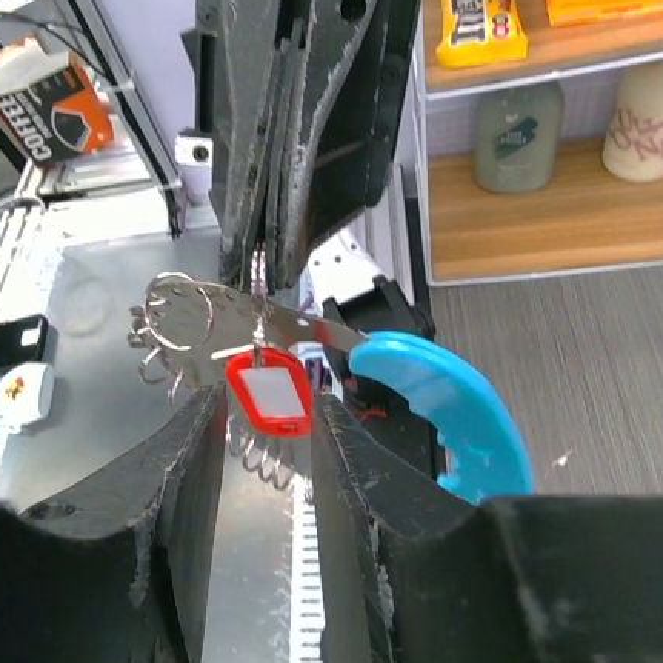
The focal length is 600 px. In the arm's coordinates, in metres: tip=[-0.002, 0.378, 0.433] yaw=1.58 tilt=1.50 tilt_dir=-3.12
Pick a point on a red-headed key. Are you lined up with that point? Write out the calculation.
Red-headed key: at (271, 389)
Where the gripper would land, going straight down: (277, 430)
Error right in the picture ≈ 0.000 m
Error up in the picture ≈ 0.008 m
Picture right, in the arm's axes = (cos(yaw), sin(yaw)) = (cos(1.58), sin(1.58)) = (-0.009, 1.000)
Picture up, in the arm's axes = (-sin(yaw), cos(yaw)) = (-1.000, -0.009)
Move = error right · picture right + error up · picture up = 0.000 · (-0.009, 1.000) + 0.008 · (-1.000, -0.009) = (-0.008, 0.000) m
Goal = tip + move = (-0.002, 0.378) + (-0.008, 0.000) = (-0.010, 0.378) m
Distance to move = √((-0.008)² + 0.000²) = 0.008 m
Lined up (within 0.02 m)? 0.008 < 0.02, so yes
